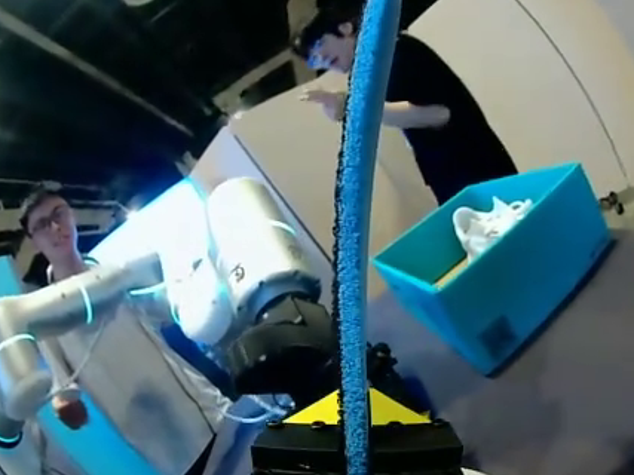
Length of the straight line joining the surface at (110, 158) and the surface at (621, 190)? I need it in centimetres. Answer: 684.4cm.
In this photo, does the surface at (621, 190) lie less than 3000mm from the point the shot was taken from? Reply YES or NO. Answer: YES.
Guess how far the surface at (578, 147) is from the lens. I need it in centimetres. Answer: 147.2cm.
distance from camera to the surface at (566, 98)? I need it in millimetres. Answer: 1379mm.
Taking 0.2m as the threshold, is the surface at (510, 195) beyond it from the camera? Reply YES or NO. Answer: YES.
